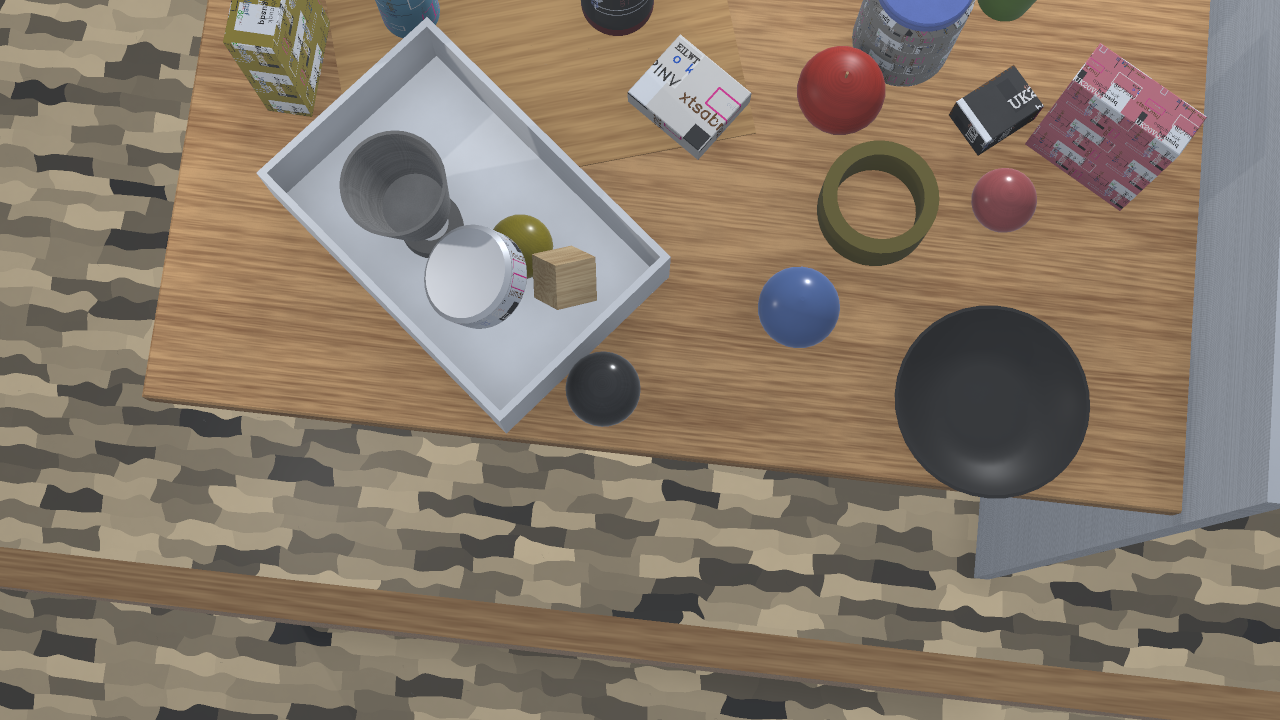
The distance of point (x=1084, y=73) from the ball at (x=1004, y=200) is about 0.14 meters.
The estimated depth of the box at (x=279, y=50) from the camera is 1.39 meters.
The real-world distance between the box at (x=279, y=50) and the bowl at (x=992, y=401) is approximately 0.68 meters.
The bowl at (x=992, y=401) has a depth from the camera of 1.49 meters.
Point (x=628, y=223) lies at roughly 1.45 meters from the camera.
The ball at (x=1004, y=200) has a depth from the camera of 1.47 meters.
